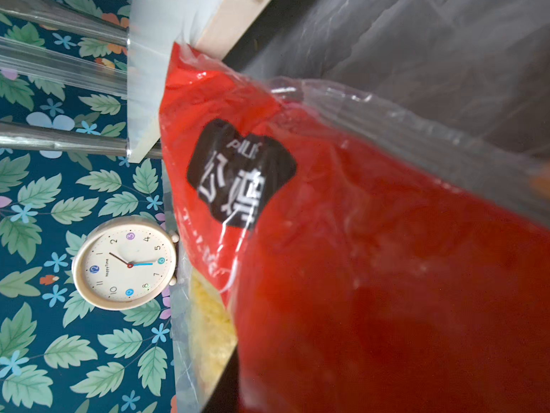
Depth to the spot at (42,35), please. (in m)
=> 0.441 metres.
What's the 3D distance the spot at (42,35) to the spot at (139,190) (m)?
=> 0.299 metres.
Okay, the spot at (517,168) versus the spot at (119,316): which one's closer to the camera?
=> The spot at (517,168).
Let me know the depth of the spot at (244,115). (in m)
=> 0.091 metres.
depth from camera for the spot at (139,190)
(in m)
=> 0.534 metres.
Is the separation between the spot at (40,253) and the camera under 0.7 metres? (yes/no)
=> Yes.
Along the viewing direction, how far away is the spot at (155,274) (m)?
=> 0.381 metres.
dist the spot at (40,253) to the spot at (119,316) (m)?
=> 0.166 metres.
